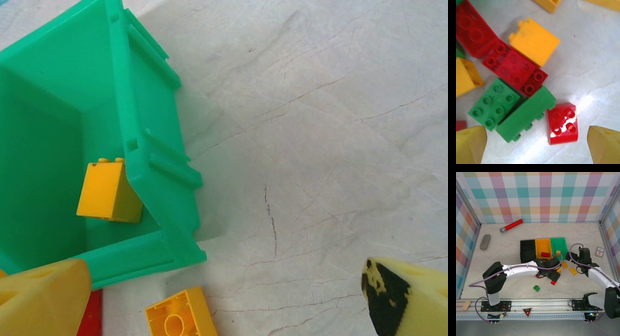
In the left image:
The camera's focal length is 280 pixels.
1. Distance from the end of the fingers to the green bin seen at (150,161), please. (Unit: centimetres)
6.9
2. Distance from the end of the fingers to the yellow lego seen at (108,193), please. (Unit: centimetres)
12.3
